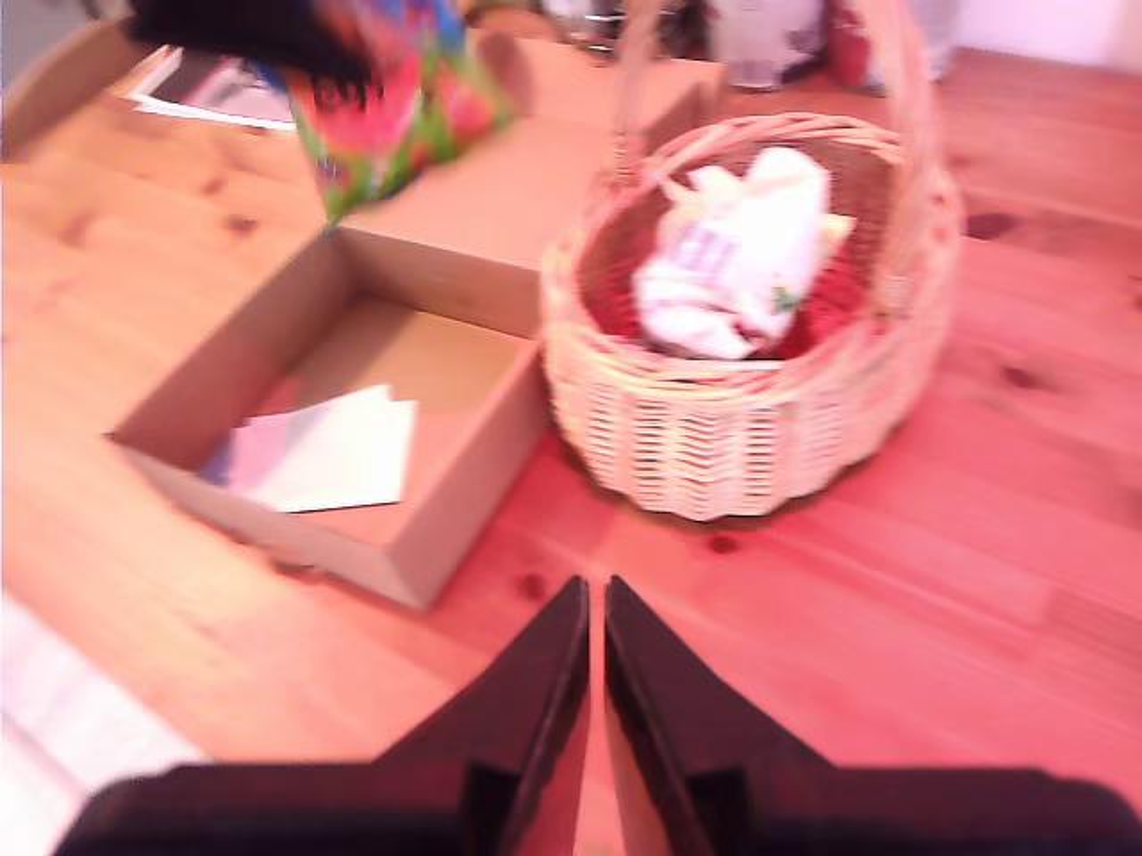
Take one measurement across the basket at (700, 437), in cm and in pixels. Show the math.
Actual size ≈ 19.0 cm
Opposite edges: (545, 264), (954, 257)
Size in pixels = sqrt((954 - 545)^2 + (264 - 257)^2) = 409 px
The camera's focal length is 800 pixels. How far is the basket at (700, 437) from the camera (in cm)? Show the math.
Depth = focal length * actual size / size in pixels = 800 * 19.0 / 409 = 37.2 cm
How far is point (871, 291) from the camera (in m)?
0.35
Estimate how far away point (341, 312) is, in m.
0.58
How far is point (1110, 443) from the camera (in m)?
0.43
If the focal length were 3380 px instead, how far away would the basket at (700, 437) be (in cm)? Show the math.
Depth = focal length * actual size / size in pixels = 3380 * 19.0 / 409 = 157.0 cm
